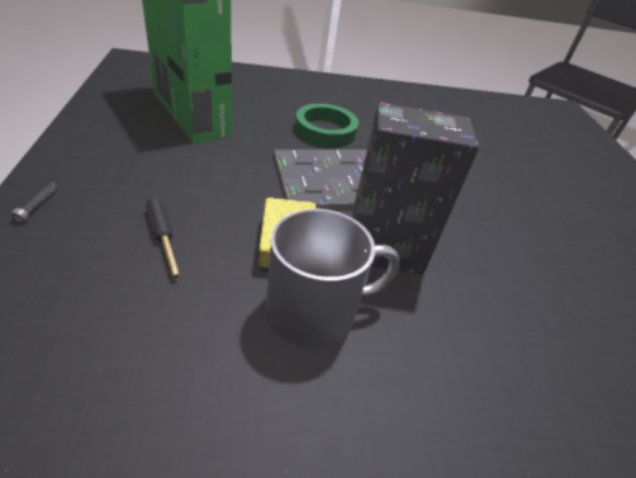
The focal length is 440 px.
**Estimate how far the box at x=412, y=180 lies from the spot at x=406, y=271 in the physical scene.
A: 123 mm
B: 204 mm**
A

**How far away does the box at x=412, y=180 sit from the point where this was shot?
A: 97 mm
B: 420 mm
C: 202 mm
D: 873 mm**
B

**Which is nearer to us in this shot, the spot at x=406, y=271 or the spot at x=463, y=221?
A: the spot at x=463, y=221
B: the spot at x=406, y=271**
B

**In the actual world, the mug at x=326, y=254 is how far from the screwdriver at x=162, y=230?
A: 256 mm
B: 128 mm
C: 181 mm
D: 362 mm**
C

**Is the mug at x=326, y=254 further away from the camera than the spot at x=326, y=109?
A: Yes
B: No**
B

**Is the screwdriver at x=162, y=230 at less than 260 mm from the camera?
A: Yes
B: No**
B

